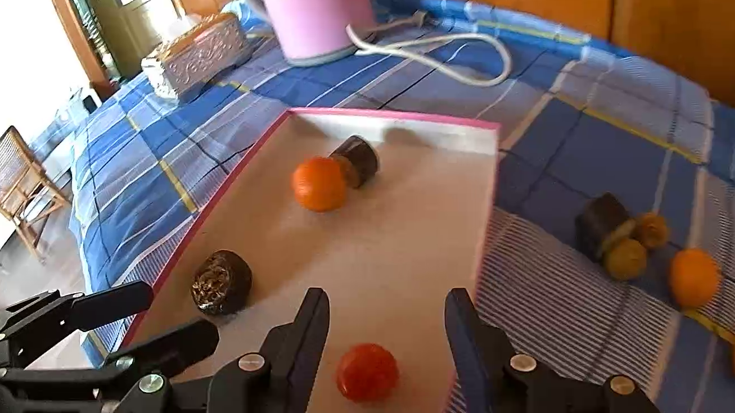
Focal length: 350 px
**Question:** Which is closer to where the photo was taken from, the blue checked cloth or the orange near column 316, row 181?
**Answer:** the orange

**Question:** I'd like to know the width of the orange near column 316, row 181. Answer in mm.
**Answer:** around 37 millimeters

